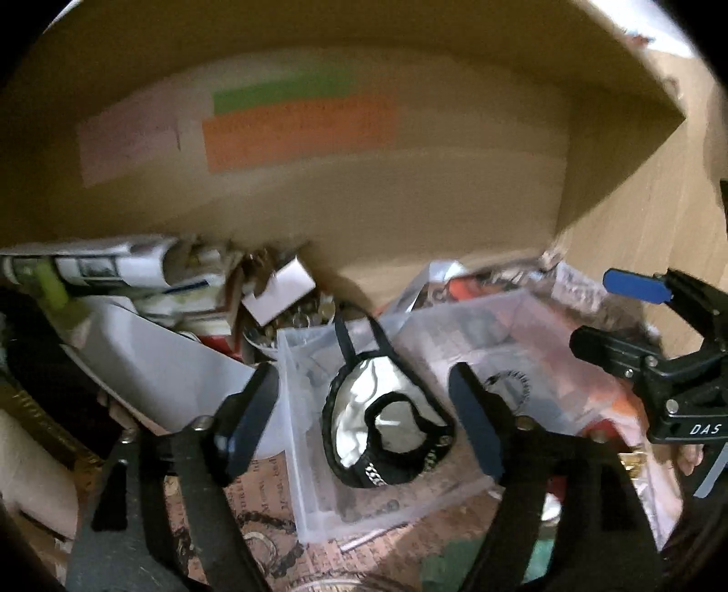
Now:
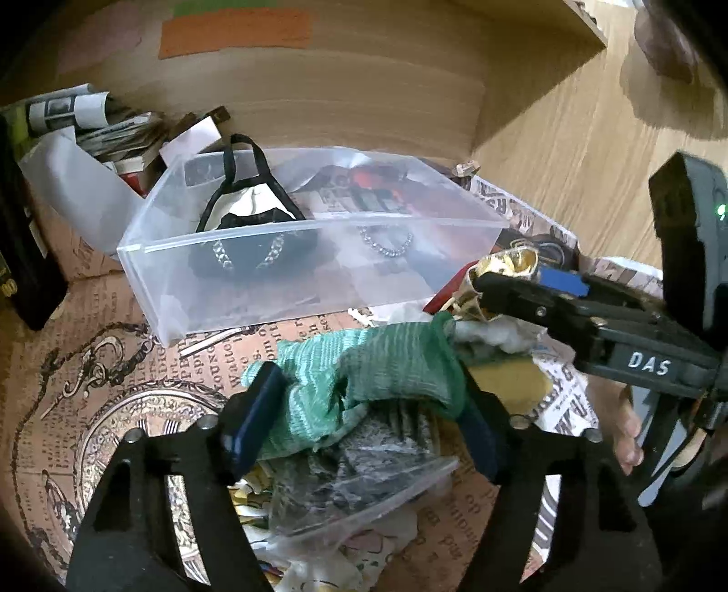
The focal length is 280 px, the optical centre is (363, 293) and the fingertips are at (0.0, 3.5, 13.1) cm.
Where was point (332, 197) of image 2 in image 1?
[441, 334]
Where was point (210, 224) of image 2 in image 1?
[336, 414]
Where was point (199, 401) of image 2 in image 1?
[371, 586]
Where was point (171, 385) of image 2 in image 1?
[339, 574]
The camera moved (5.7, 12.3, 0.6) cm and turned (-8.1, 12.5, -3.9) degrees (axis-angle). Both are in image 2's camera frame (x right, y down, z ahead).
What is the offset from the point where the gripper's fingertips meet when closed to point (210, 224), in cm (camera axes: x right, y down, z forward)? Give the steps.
In image 1: (336, 414)
Lens distortion: too large to triangulate
Depth by eye ≈ 21.1 cm
Right of the camera ≈ -13.2 cm
Down from the camera ≈ -6.0 cm
From the fingertips = (right, down, depth) - fingertips = (-13.2, -6.0, 21.1) - (0.0, 3.5, 13.1) = (-13.2, -9.5, 8.0) cm
If I closed now, would that point be between the fingertips? no
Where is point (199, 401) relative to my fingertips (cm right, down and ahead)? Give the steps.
In image 1: (371, 586)
Lens distortion: too large to triangulate
Depth by eye ≈ 12.9 cm
Right of the camera ≈ -9.2 cm
Down from the camera ≈ 6.0 cm
From the fingertips = (right, down, depth) - fingertips = (-9.2, 6.0, 12.9) - (0.0, 3.5, 13.1) = (-9.2, 2.5, -0.2) cm
If I closed now, would that point be between the fingertips? no
